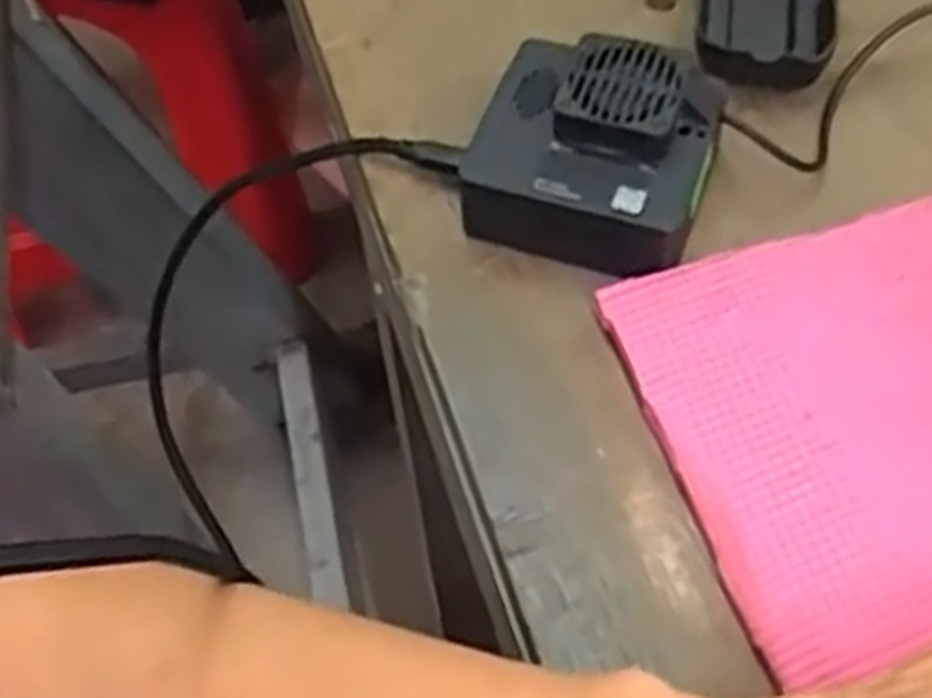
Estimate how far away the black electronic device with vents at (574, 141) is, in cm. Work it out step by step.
Opposite edges: (481, 117), (707, 180)
Real size ≈ 8.2 cm
Size in the image = sqrt((707 - 481)^2 + (180 - 117)^2) = 235 px
Focal length ≈ 1240 px
Distance = focal length * real size / size in the image = 1240 * 8.2 / 235 = 43.3 cm
